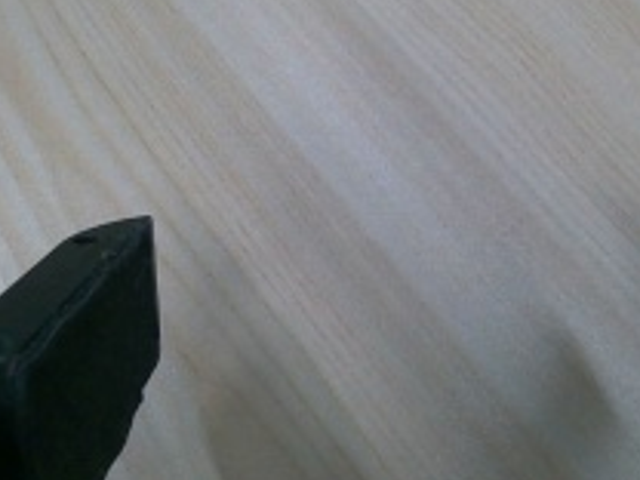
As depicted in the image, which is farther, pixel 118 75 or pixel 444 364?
pixel 118 75

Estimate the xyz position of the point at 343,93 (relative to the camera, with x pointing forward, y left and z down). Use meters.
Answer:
(0.139, -0.005, -0.031)

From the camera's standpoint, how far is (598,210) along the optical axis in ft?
0.424

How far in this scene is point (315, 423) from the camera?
118 millimetres

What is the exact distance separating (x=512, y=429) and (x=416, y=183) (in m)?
0.049

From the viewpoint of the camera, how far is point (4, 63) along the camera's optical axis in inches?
5.59

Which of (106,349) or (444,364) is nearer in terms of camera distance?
(106,349)

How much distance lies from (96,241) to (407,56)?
83 millimetres

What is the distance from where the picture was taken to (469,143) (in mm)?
134

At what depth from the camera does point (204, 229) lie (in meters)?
0.129

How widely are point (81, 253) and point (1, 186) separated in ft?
0.206

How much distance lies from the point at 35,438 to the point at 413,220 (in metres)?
0.082

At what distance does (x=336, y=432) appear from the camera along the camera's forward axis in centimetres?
11.7

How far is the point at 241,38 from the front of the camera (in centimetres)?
14.3

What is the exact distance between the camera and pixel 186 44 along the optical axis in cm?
14.3

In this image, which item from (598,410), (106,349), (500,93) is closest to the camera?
(106,349)

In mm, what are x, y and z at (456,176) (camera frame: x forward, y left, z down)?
(132, -27, -13)

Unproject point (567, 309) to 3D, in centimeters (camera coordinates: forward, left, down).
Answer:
(12.3, -4.6, 1.3)

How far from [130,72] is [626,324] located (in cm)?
11.1

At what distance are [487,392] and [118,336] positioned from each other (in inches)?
2.63

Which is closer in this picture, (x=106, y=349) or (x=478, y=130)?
(x=106, y=349)

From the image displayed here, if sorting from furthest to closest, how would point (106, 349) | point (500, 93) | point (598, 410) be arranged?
point (500, 93), point (598, 410), point (106, 349)

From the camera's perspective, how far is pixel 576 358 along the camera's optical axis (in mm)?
120
